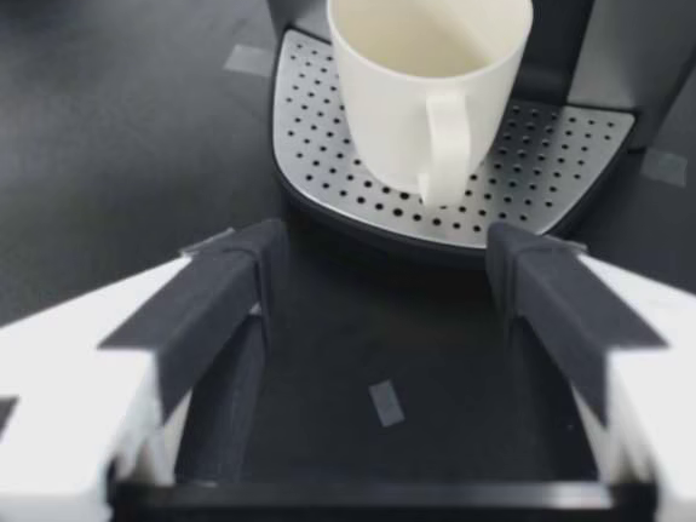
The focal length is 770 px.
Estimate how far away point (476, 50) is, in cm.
34.5
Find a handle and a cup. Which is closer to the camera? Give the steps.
Handle: pixel (442, 183), depth ≈ 29.9 cm
Cup: pixel (431, 16), depth ≈ 34.1 cm
Depths: 29.9 < 34.1
Closer: handle
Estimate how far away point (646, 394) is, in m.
0.06
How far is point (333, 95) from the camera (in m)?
0.39
